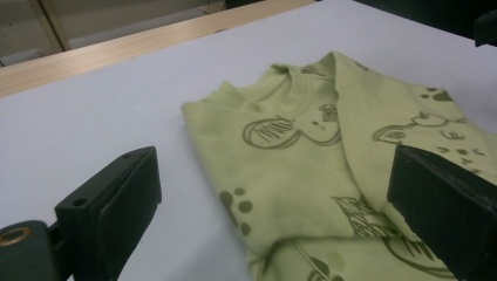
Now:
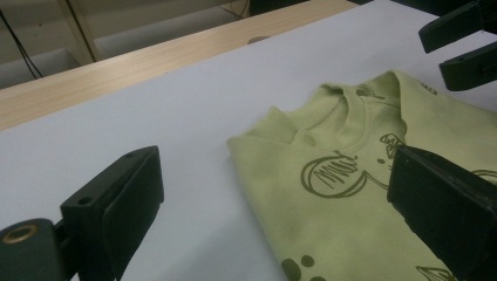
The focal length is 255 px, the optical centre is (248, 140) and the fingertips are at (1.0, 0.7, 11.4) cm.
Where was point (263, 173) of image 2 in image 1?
[209, 130]
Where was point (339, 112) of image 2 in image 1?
[285, 87]
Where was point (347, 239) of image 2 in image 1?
[276, 177]
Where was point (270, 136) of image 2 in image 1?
[219, 103]
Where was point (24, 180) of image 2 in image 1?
out of view
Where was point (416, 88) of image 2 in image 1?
[350, 65]
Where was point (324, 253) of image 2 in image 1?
[254, 186]
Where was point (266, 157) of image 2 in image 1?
[214, 118]
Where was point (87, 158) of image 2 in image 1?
[50, 126]
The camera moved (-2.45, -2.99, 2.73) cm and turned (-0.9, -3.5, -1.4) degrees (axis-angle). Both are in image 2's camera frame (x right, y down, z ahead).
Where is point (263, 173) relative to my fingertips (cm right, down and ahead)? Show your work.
Match in image 1: (209, 130)
Lens distortion: small
Corrected for the turn = (209, 130) rotated by (0.9, 3.5, 1.4) degrees = (225, 125)
Disparity in y = 125 − 173 = -48 px
Pixels from centre = 125 − 140 = -15 px
Depth = (focal length × move down − pixels from centre × move ahead) / disparity = (255 × (-2.99) − (-15) × 2.73) / (-48) = (-762.45 − (-40.95)) / (-48) = -721.5 / (-48) = 15.0 cm
Right of the camera = (x − centre x) × depth / focal length = (263 − 248) × 15.0 / 255 = 0.9 cm
Down from the camera = (y − centre y) × depth / focal length = (173 − 140) × 15.0 / 255 = 1.9 cm
Offset = (right, down, depth) − fingertips = (0.9, 1.9, 15.0) − (1.0, 0.7, 11.4) = (-0.1, 1.2, 3.6) cm
Is that point where the fingertips would close? no
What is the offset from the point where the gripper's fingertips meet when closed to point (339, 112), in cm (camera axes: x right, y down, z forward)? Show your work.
Match in image 1: (285, 87)
Lens distortion: small
Corrected for the turn = (285, 87) rotated by (0.9, 3.5, 1.4) degrees = (303, 83)
Disparity in x = 303 − 339 = -36 px
Pixels from centre = 303 − 248 = 55 px
Depth = (focal length × move right − pixels from centre × move ahead) / disparity = (255 × (-2.45) − 55 × 2.73) / (-36) = (-624.75 − 150.15) / (-36) = -774.9 / (-36) = 21.5 cm
Right of the camera = (x − centre x) × depth / focal length = (339 − 248) × 21.5 / 255 = 7.7 cm
Down from the camera = (y − centre y) × depth / focal length = (112 − 140) × 21.5 / 255 = -2.4 cm
Offset = (right, down, depth) − fingertips = (7.7, -2.4, 21.5) − (1.0, 0.7, 11.4) = (6.7, -3.1, 10.1) cm
Is that point where the fingertips would close? no
